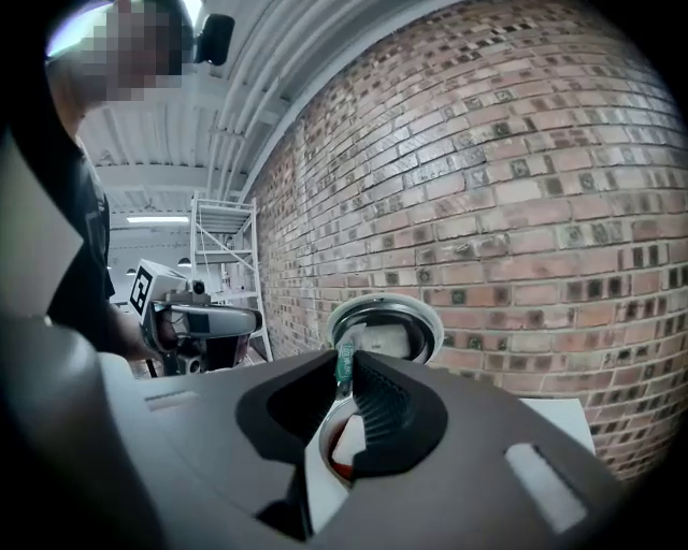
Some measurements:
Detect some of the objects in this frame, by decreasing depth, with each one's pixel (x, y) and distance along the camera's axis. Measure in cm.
1. white metal shelving rack: [224, 233]; 199.7 cm
2. round metal bowl: [423, 327]; 15.2 cm

